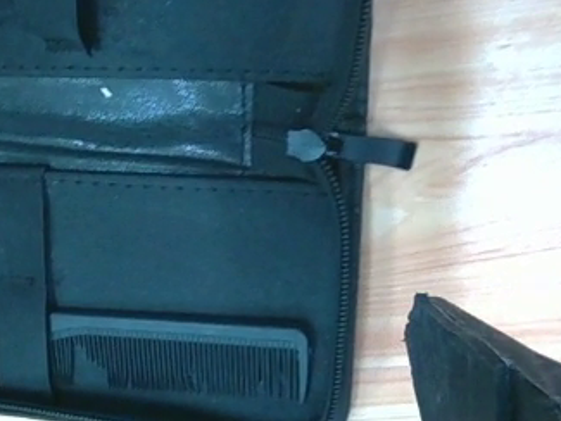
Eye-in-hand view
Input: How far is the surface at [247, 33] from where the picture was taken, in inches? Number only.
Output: 8.1
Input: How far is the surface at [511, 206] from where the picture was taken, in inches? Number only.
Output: 8.8
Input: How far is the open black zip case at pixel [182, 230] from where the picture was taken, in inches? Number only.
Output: 9.1
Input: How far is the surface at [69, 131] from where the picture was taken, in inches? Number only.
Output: 8.8
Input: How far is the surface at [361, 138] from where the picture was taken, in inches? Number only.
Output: 8.4
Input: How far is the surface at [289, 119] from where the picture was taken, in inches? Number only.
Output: 8.4
